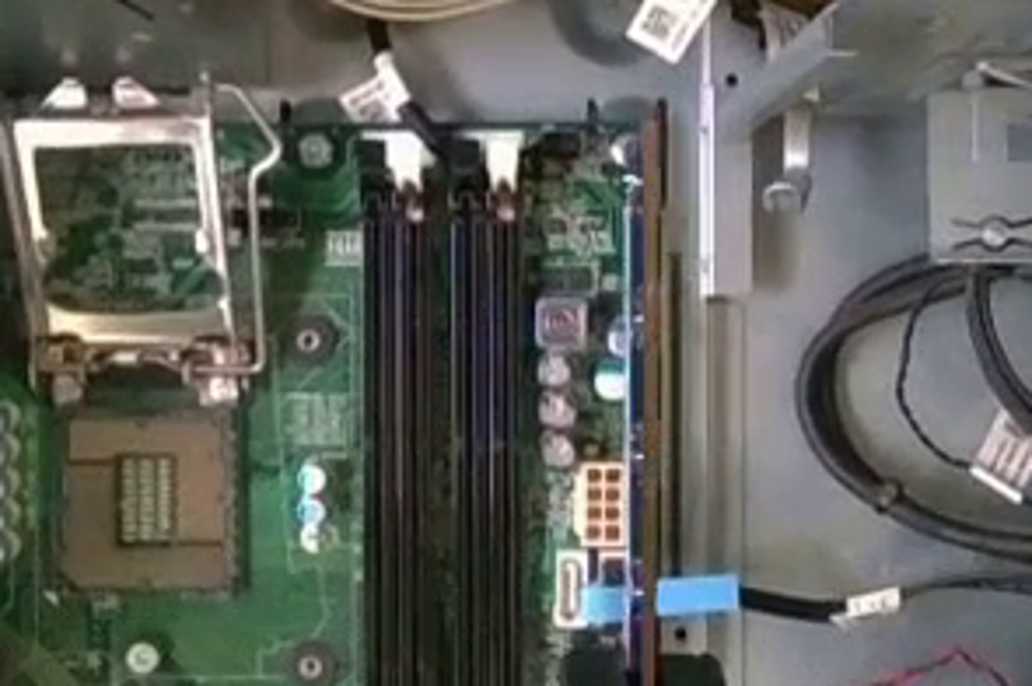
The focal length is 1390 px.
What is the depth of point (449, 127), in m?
0.315
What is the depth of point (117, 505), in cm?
31.6
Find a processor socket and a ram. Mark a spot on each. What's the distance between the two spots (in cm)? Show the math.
Processor socket: pixel (134, 467), depth ≈ 31.6 cm
Ram: pixel (648, 428), depth ≈ 31.3 cm
Gap across the image ≈ 11.8 cm
Depth gap = 31.6 - 31.3 = 0.3 cm
Total distance = √(gap across the image² + depth gap²) = √(11.8² + 0.3²) = 11.8 cm
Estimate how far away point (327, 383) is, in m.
0.317
